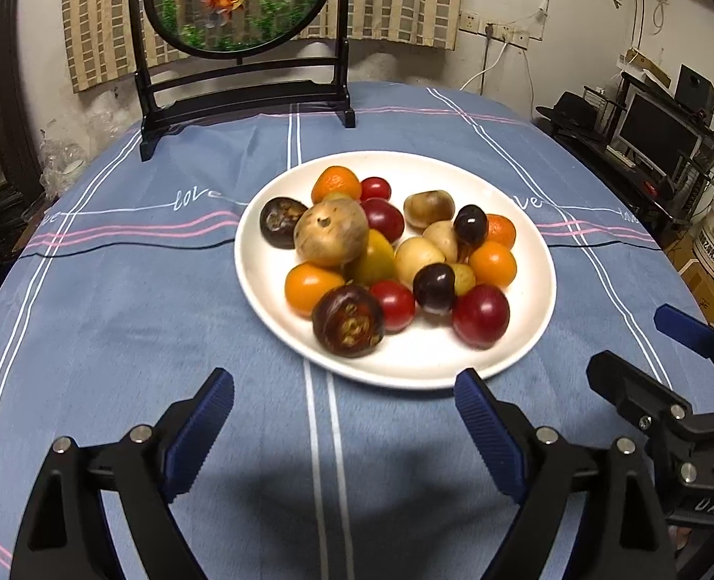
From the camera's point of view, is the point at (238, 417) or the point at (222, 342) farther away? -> The point at (222, 342).
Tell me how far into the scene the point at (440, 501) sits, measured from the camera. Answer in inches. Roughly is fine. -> 6 inches.
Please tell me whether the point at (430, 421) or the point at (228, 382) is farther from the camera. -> The point at (430, 421).
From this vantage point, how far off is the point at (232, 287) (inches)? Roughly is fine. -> 9 inches.
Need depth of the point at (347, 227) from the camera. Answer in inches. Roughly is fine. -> 7 inches.
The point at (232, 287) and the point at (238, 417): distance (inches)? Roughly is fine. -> 4 inches.
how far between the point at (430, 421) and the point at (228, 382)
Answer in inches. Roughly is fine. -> 5 inches.
